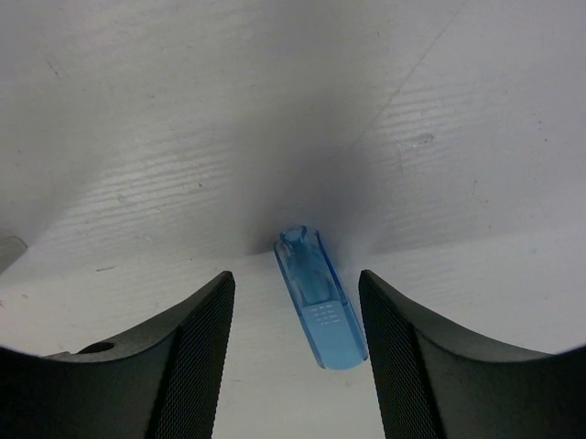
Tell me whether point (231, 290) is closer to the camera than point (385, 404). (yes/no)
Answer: No
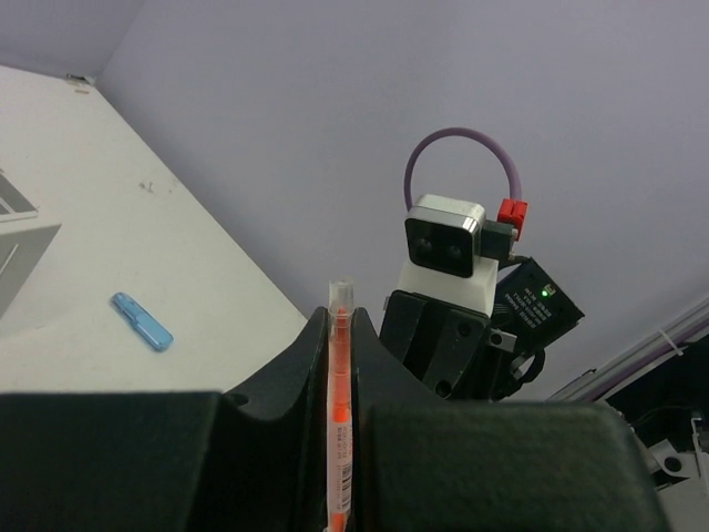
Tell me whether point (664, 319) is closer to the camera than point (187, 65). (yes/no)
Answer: Yes
